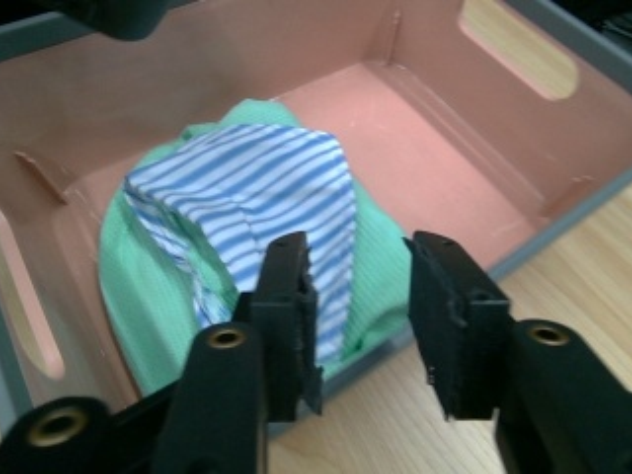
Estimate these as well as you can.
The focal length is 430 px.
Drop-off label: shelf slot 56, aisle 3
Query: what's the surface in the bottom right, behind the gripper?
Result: Light wood-grain surface
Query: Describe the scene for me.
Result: A pinkish bin with a grey rim and cut-out handles sits on a light wood-grain surface. Inside it, a blue and white striped cloth lies on top of a green cloth. Black gripper fingers reach in from the bottom of the view.
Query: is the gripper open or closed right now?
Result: Open
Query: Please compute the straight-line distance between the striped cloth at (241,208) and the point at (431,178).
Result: 11.9 centimeters.
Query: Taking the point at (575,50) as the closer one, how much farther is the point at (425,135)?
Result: 7.0 centimeters.
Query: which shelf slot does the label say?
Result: Slot 56
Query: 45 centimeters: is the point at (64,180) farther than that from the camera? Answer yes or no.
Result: No.
